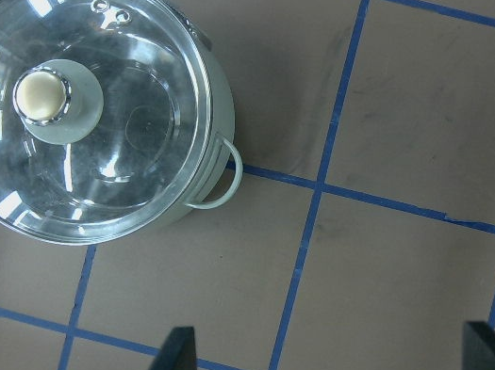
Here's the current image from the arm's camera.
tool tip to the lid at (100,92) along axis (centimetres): 21.2
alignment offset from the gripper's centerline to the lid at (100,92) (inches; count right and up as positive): (-6.8, 4.2)
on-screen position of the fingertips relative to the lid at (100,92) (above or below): below
